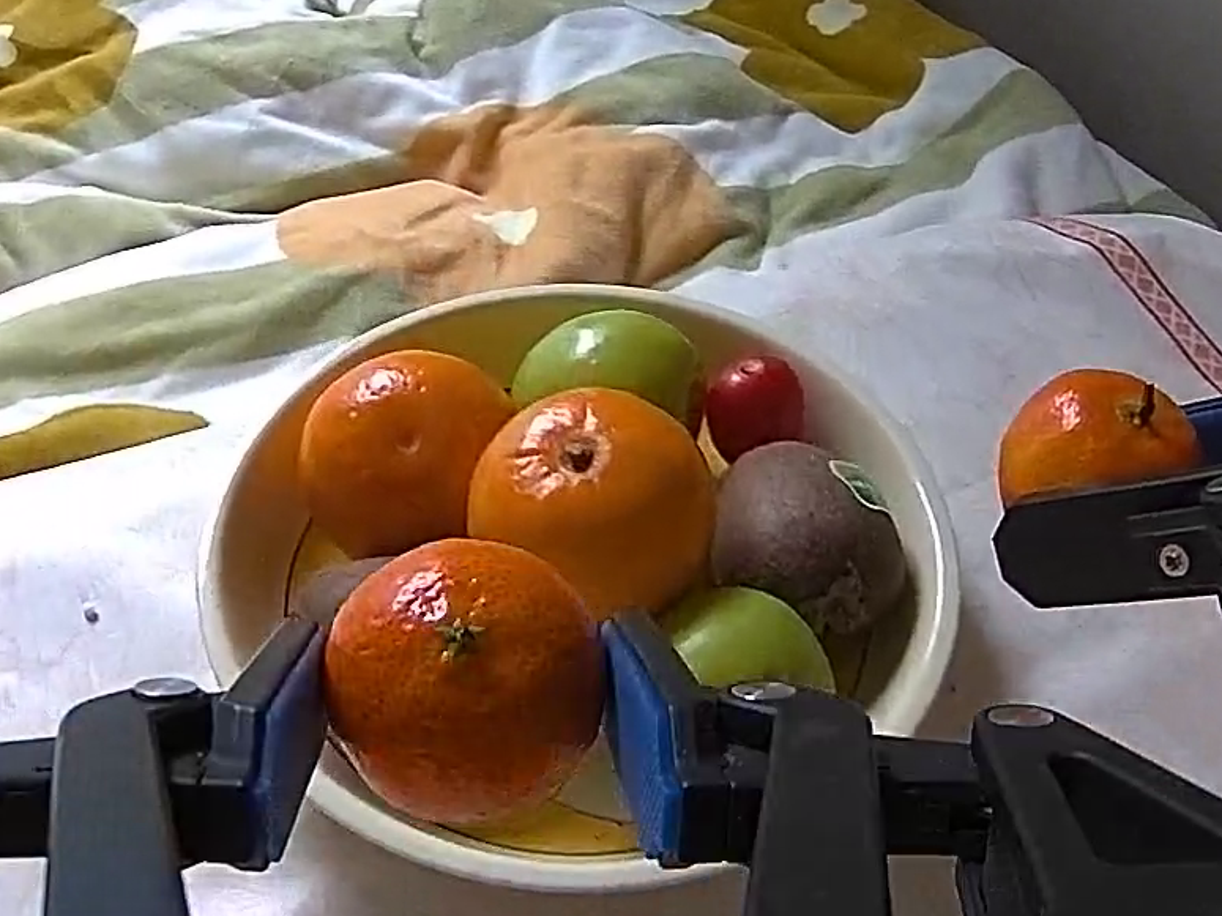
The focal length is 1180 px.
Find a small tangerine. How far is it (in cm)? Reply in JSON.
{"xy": [464, 681], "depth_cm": 13.1}
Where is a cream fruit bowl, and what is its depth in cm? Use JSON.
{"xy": [937, 547], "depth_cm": 29.4}
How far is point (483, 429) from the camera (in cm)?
31.2
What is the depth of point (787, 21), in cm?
92.6
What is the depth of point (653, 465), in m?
0.26
